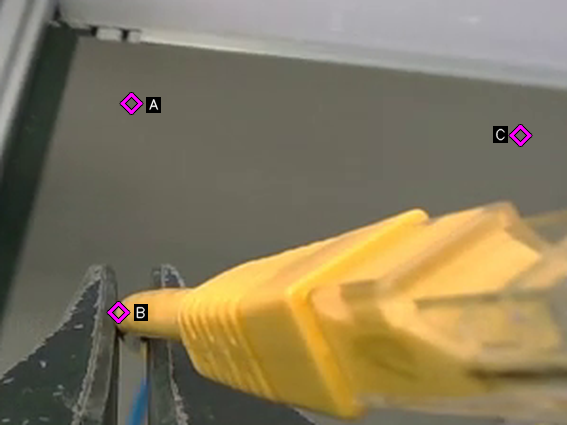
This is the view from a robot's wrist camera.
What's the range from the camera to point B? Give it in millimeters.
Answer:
118mm
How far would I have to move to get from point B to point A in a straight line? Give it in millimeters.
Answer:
523mm
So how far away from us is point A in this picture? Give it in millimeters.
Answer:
619mm
